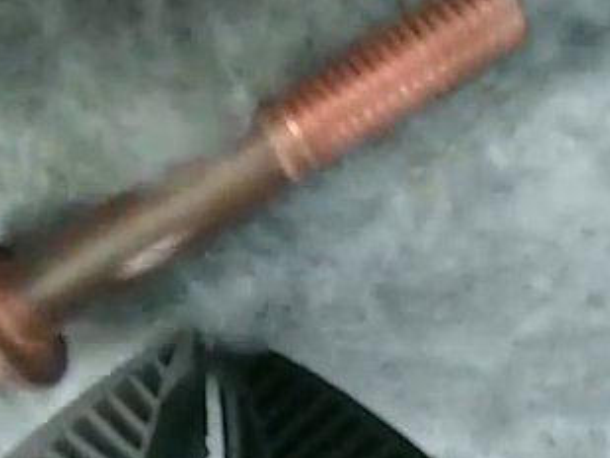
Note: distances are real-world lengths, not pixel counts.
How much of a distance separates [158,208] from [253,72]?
22mm

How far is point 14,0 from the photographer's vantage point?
112 millimetres

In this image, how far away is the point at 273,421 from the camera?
114 mm

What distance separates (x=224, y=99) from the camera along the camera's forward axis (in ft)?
0.389

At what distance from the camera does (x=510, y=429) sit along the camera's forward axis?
0.140 metres

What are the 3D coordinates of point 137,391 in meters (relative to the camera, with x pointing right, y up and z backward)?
(-0.021, -0.021, -0.112)

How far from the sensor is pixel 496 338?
0.437 ft

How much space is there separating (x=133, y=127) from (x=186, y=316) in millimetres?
30

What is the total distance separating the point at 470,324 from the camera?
5.20 inches

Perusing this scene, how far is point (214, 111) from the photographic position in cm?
11.9

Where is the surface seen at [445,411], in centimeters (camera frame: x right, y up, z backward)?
(2.2, -2.8, -13.8)

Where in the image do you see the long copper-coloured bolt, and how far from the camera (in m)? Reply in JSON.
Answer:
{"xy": [222, 180], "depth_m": 0.117}

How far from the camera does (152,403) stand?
0.110 m

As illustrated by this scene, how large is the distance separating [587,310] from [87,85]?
7.7cm
